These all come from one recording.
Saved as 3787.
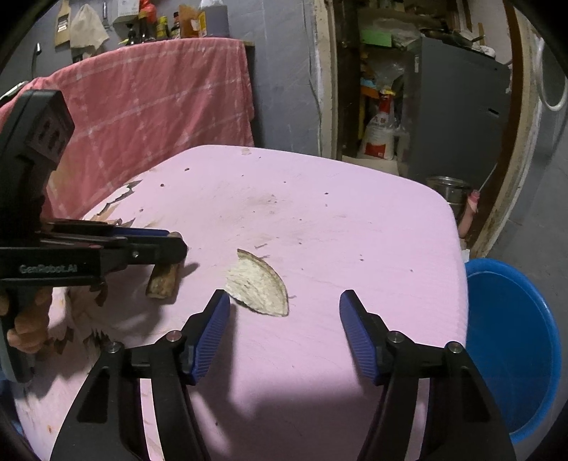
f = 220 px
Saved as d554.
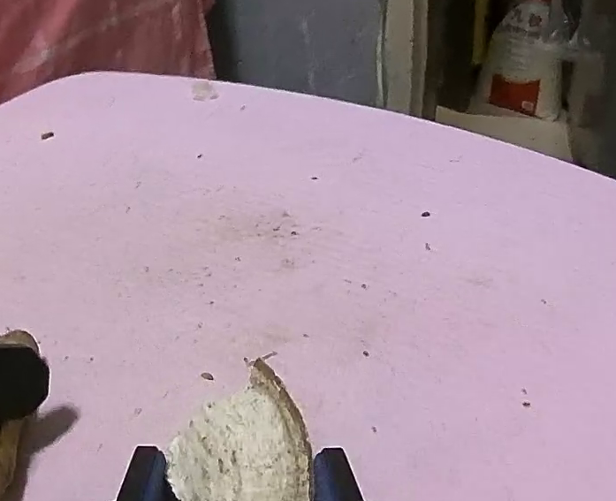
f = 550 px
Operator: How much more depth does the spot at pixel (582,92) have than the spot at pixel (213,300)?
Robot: 1.017 m
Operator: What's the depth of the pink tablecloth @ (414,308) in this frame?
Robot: 0.164 m
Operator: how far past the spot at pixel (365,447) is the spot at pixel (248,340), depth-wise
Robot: 0.029 m
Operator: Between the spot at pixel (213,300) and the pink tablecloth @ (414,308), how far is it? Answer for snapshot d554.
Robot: 0.062 m
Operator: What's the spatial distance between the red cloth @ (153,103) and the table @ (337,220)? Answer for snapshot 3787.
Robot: 0.402 m
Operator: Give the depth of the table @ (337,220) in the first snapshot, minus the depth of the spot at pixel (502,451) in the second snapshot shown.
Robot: 0.059 m
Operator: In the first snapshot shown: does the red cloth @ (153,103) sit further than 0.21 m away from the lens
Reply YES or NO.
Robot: YES
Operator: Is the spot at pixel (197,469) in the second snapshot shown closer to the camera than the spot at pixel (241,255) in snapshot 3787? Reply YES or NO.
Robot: YES
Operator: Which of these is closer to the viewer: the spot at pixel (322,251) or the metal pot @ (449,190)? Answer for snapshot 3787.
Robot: The spot at pixel (322,251)
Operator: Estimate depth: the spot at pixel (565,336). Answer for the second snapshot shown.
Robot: 0.153 m
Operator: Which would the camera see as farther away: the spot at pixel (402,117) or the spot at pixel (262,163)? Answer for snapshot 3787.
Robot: The spot at pixel (402,117)
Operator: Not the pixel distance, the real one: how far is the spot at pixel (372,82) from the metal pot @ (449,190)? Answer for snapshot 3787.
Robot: 0.918 m
